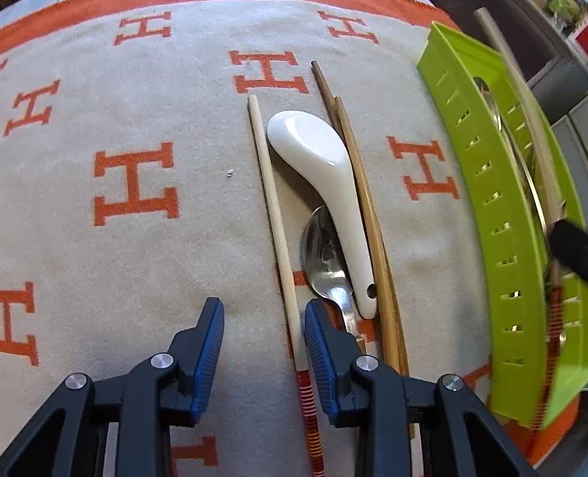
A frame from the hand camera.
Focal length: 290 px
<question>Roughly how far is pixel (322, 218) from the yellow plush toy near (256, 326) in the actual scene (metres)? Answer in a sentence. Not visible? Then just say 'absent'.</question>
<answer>absent</answer>
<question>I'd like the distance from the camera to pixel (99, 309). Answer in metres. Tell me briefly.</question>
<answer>Roughly 0.114 meters.</answer>
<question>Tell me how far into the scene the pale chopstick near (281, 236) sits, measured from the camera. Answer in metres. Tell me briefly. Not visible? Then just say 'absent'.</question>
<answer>0.140 meters or so.</answer>
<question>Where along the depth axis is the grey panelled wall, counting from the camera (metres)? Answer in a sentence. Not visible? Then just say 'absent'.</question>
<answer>absent</answer>
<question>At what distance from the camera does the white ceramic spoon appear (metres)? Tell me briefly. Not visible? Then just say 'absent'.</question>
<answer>Close to 0.139 meters.</answer>
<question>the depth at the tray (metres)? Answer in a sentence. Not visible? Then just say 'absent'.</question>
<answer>The tray sits about 0.159 meters away.</answer>
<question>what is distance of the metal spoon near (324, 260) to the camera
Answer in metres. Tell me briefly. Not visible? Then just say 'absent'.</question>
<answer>Roughly 0.139 meters from the viewpoint.</answer>
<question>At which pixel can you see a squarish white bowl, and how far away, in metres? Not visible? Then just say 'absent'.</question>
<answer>absent</answer>
